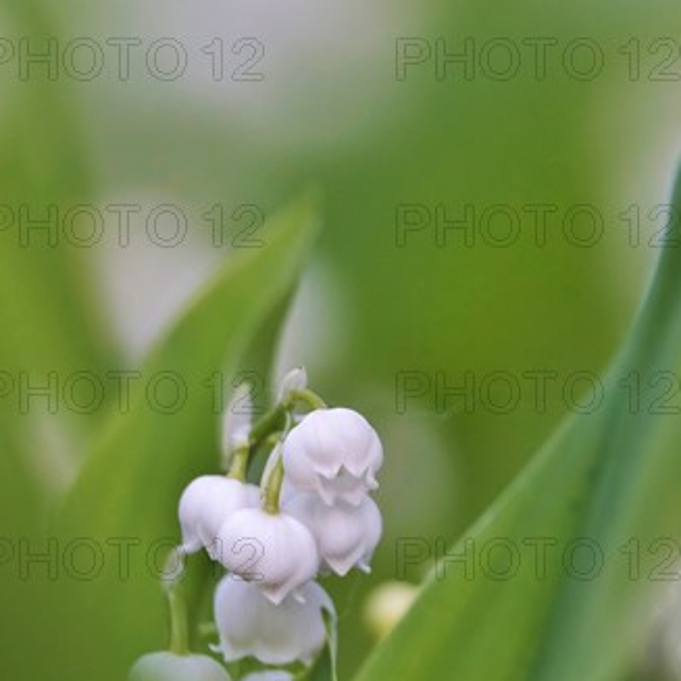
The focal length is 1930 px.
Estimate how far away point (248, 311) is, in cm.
14.0
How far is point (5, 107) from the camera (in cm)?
16.2
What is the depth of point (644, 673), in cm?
14.4
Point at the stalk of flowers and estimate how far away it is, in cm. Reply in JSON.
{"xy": [269, 552], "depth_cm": 12.5}
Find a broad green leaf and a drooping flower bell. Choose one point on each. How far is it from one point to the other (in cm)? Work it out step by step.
Broad green leaf: pixel (188, 430), depth ~ 13.7 cm
Drooping flower bell: pixel (269, 623), depth ~ 13.2 cm
Difference across the image ~ 1.5 cm
Depth difference = 13.7 - 13.2 = 0.5 cm
Distance = sqrt(difference across the image**2 + depth difference**2) = sqrt(1.5**2 + 0.5**2) = 1.6 cm
